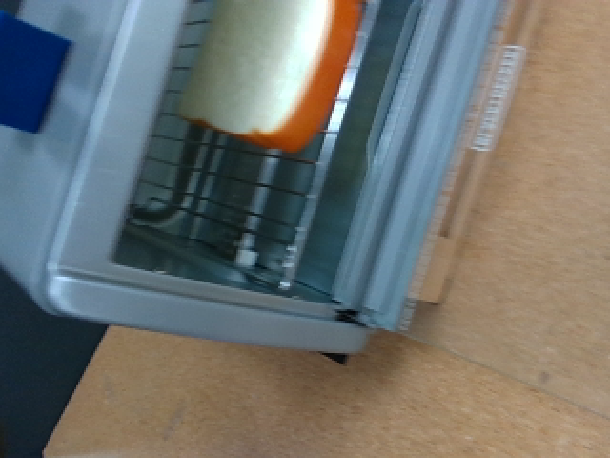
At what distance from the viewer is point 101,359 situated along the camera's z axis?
0.74m

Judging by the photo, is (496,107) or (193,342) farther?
(193,342)

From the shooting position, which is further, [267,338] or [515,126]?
[515,126]

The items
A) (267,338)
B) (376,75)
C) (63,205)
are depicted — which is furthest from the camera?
(376,75)

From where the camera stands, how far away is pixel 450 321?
386 mm

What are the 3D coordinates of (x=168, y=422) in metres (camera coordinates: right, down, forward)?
(-0.151, 0.200, 0.604)

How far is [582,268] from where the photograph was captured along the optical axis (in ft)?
1.09

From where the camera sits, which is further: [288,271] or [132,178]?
[288,271]

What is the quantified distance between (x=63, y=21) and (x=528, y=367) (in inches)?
12.69

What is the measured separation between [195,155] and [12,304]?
34.5 cm

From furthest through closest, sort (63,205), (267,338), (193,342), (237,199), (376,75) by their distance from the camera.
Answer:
(193,342), (237,199), (376,75), (267,338), (63,205)

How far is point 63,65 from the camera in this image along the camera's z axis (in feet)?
0.97

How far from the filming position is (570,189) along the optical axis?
13.64 inches

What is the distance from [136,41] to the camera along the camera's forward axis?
258 mm

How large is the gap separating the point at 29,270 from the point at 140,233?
0.462 feet

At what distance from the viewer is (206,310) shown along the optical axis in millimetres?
284

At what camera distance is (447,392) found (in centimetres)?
37.8

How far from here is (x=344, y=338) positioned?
33.6 cm

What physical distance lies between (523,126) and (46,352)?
62.9 centimetres

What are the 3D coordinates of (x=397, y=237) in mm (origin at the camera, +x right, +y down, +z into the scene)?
(49, 6, 343)

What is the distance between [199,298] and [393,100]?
16.4cm

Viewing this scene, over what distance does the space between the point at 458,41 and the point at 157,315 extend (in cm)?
22.8

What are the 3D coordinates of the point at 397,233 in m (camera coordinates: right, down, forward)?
(0.049, 0.003, 0.344)
